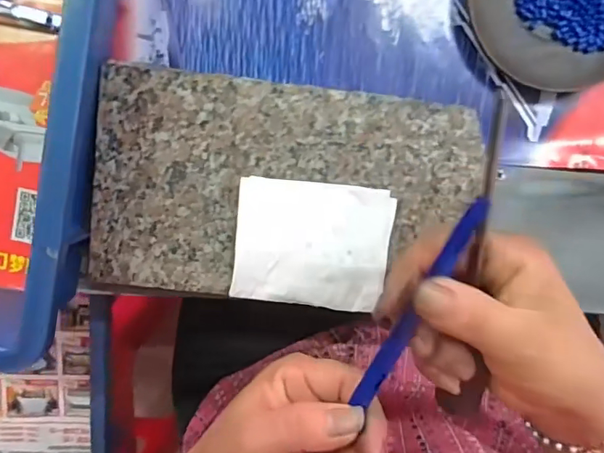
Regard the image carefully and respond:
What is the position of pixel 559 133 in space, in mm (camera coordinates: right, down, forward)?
(169, -61, 313)

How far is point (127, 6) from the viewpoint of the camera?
296mm

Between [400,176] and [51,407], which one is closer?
[400,176]

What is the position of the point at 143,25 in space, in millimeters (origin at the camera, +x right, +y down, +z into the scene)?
(-100, -126, 300)

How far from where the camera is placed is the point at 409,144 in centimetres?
29.1

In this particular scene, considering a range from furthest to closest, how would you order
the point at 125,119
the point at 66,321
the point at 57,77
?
the point at 66,321
the point at 125,119
the point at 57,77

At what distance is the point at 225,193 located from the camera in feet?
0.962

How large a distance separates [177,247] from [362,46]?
0.174m

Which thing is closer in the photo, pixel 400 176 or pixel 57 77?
pixel 57 77

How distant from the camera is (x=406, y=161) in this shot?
292mm

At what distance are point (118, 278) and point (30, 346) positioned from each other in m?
0.065

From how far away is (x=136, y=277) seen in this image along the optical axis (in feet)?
0.982

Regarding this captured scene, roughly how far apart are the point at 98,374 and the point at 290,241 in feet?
0.841

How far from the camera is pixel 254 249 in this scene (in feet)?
0.954

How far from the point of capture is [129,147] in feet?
0.943

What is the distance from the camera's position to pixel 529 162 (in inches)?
12.21

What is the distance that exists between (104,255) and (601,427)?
0.938 feet

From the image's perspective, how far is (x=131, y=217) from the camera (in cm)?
29.4

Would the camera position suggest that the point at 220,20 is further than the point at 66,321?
No

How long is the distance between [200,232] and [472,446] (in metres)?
0.210

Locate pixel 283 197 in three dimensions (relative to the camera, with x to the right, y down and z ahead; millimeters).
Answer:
(-11, -17, 289)

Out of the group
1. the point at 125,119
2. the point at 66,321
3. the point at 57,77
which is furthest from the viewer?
the point at 66,321

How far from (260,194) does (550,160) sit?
0.624ft
